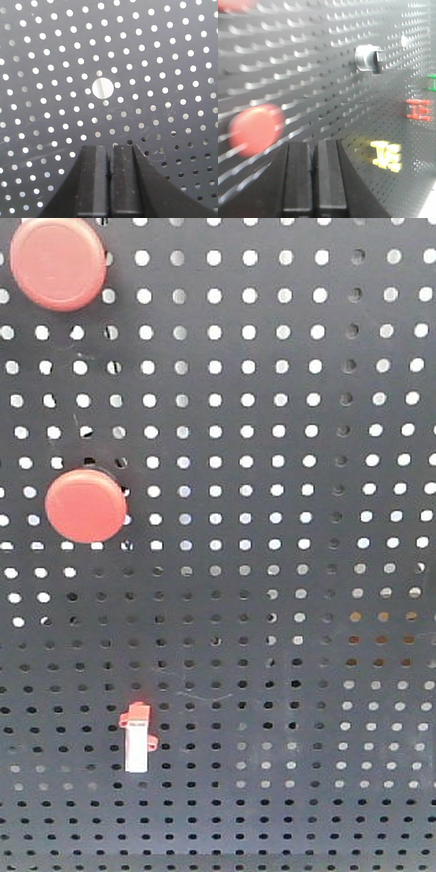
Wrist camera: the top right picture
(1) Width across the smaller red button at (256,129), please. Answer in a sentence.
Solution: A grasp on the smaller red button at (256,129) requires a jaw opening of about 3.8 centimeters.
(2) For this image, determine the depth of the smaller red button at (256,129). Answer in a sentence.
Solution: In this image, the depth of the smaller red button at (256,129) is roughly 18.5 centimeters.
